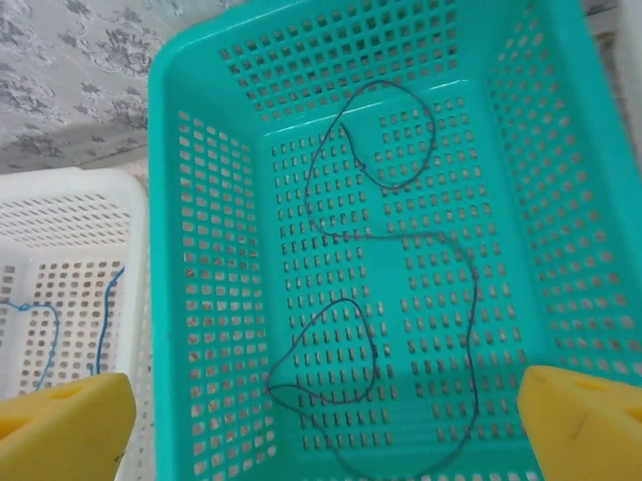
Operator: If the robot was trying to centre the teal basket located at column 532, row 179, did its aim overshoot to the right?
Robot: No
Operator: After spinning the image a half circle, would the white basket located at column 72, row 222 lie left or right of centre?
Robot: Right
